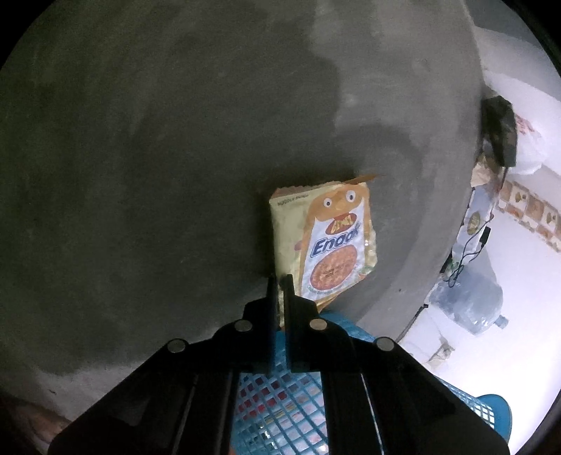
Hey, which is nearer the camera, point column 388, row 284 or point column 173, row 251?
point column 173, row 251

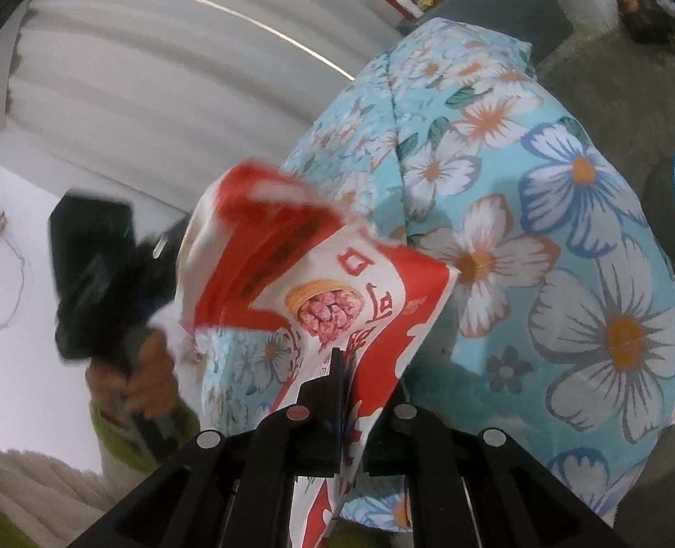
Hey, which is nearer the camera, point column 361, row 104 or point column 432, row 511?
point column 432, row 511

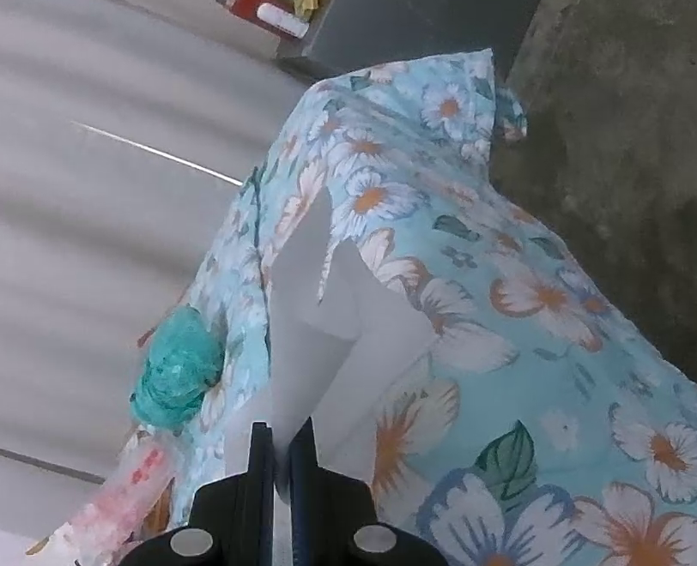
Hey, which is nearer the camera, point column 376, row 191 or point column 68, row 366?
point column 376, row 191

